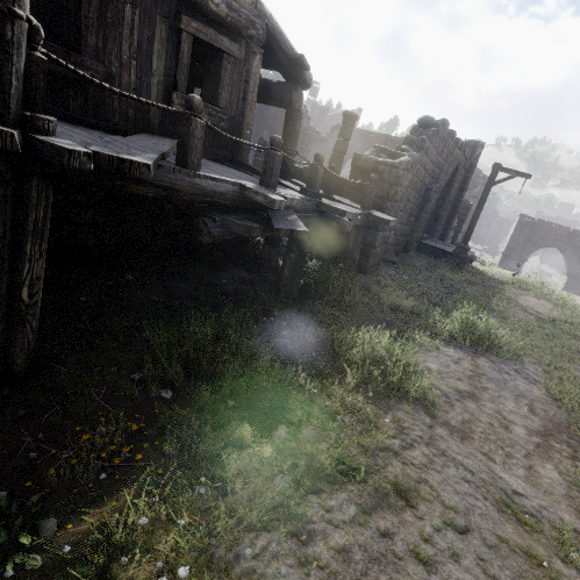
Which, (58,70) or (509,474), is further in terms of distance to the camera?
(58,70)

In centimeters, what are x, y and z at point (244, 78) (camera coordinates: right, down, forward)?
(-87, -413, 720)

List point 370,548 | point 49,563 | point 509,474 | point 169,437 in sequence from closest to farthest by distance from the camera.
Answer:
point 49,563 < point 370,548 < point 169,437 < point 509,474

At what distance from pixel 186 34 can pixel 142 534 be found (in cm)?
663

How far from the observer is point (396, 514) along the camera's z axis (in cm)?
295

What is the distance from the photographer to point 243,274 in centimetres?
772

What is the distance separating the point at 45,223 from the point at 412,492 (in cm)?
386

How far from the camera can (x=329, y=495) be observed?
2.97 metres

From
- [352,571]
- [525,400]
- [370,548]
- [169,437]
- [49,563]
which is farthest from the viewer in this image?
[525,400]

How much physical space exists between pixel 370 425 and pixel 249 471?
57.1 inches

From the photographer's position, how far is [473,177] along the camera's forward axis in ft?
113

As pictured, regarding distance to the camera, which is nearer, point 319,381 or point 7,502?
point 7,502

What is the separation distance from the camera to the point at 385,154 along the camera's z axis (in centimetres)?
1084

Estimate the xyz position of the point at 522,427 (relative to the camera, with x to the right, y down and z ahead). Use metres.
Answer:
(3.02, 1.77, 4.70)

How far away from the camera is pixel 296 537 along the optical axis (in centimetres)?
260

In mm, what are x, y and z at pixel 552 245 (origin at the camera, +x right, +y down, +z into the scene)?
(23035, -3909, 31133)

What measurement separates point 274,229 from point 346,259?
411cm

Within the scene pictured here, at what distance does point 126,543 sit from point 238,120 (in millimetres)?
7120

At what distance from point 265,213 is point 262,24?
4.09m

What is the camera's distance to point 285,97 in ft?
29.1

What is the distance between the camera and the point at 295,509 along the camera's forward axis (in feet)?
9.15

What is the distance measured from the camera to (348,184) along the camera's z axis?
10422 mm

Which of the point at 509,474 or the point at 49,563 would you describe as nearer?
the point at 49,563
